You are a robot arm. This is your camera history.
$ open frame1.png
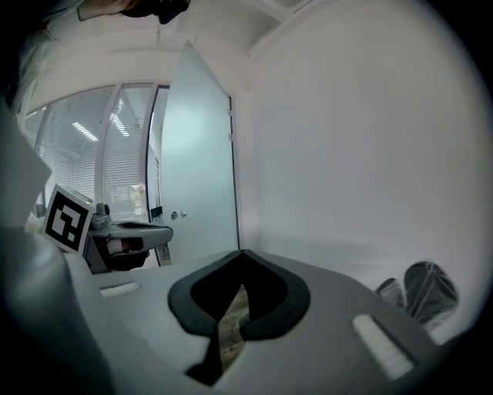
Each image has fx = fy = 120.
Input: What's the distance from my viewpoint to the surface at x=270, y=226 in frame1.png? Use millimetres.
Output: Approx. 1140 mm
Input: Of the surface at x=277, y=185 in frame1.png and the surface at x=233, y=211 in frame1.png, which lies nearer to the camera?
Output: The surface at x=277, y=185 in frame1.png
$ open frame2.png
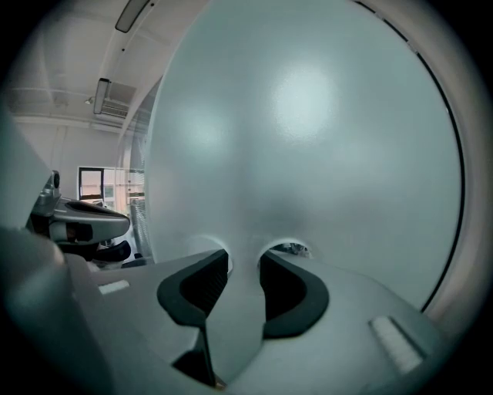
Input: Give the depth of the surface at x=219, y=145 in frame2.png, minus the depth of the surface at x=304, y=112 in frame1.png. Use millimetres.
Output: -575 mm
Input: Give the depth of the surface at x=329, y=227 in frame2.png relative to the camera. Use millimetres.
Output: Approx. 110 mm
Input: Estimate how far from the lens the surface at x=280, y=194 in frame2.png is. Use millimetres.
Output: Approx. 117 mm
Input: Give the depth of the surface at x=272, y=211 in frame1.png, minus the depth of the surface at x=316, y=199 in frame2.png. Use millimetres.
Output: 989 mm
